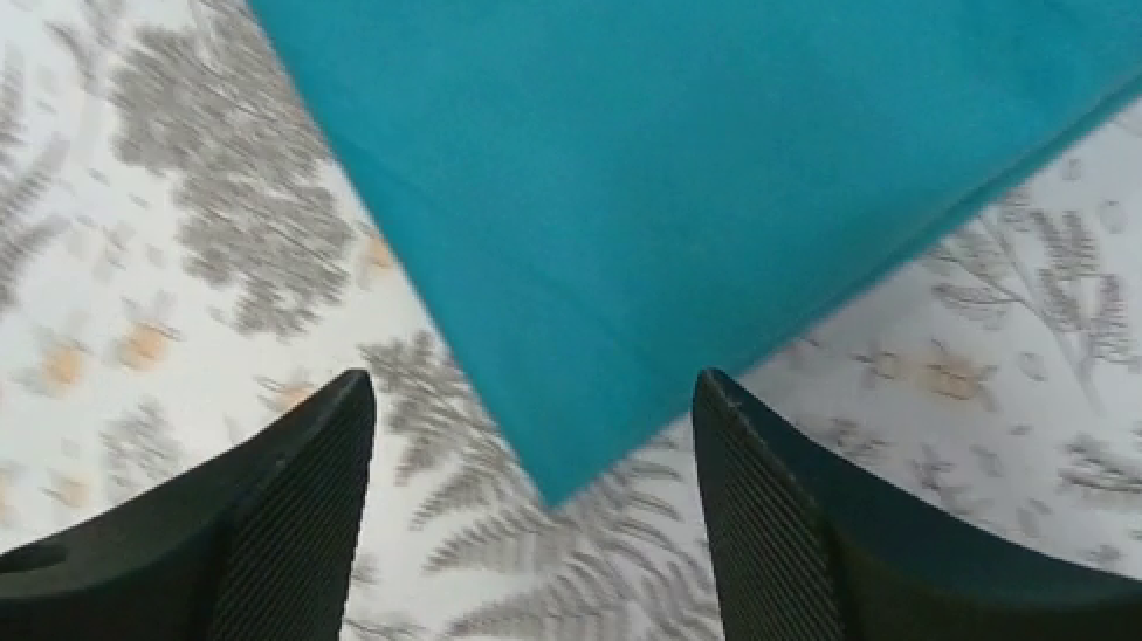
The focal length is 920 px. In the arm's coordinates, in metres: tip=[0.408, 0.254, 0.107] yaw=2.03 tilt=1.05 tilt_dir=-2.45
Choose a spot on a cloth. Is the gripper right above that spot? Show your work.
Cloth: pixel (691, 3)
Going straight down, the gripper lands at: (664, 391)
Error right in the image: about 0.011 m
Error up in the image: about 0.095 m
Image right, in the arm's axes = (cos(yaw), sin(yaw)) = (cos(2.03), sin(2.03)) = (-0.443, 0.896)
Image up, in the arm's axes = (-sin(yaw), cos(yaw)) = (-0.896, -0.443)
Move = error right * image right + error up * image up = 0.011 * (-0.443, 0.896) + 0.095 * (-0.896, -0.443) = (-0.090, -0.032) m
Goal = tip + move = (0.408, 0.254) + (-0.090, -0.032) = (0.318, 0.222) m
Distance to move = sqrt((-0.090)^2 + (-0.032)^2) = 0.096 m
Lined up (within 0.02 m)? 0.096 >= 0.02, so no
